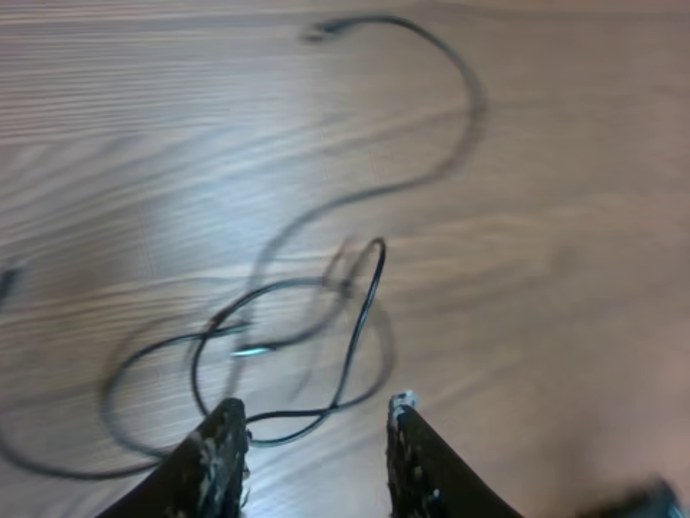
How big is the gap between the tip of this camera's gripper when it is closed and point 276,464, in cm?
37.4

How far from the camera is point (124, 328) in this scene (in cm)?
37.9

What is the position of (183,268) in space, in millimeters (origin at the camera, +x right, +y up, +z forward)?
(-138, -8, 393)

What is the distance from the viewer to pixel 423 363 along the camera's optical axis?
0.480 m

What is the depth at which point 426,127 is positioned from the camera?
470mm

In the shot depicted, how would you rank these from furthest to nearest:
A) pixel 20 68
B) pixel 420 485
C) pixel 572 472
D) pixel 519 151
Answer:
pixel 572 472
pixel 519 151
pixel 20 68
pixel 420 485

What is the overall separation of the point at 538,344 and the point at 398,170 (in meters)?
0.254

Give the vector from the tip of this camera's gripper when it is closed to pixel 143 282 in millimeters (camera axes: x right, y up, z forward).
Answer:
(-164, 14, 287)

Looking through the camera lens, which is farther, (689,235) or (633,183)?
(689,235)

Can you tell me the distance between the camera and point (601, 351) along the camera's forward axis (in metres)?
0.565

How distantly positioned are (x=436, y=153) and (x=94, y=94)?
0.314 metres

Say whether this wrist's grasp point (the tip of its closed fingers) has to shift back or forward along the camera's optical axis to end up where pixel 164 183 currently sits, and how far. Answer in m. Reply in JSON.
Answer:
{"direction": "forward", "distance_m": 0.290}

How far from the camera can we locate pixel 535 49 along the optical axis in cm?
51.3

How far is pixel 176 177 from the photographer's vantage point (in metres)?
0.388

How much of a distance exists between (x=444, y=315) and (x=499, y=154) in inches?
7.08

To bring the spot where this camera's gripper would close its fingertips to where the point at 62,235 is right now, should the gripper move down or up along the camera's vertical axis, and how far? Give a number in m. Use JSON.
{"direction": "up", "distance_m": 0.053}

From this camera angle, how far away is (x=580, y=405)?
21.90 inches

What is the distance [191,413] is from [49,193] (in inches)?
8.50

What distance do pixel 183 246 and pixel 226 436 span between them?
0.341 metres

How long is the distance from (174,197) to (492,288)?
333mm

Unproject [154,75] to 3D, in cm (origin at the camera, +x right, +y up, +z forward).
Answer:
(-15.8, 15.2, 37.9)

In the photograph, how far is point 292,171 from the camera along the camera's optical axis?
0.424m

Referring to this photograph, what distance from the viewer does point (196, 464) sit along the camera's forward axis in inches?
2.55

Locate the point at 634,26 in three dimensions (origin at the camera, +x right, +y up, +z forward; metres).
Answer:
(0.340, 0.273, 0.561)

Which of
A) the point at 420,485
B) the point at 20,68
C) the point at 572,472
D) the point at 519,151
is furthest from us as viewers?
the point at 572,472

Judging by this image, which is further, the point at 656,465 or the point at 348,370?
the point at 656,465
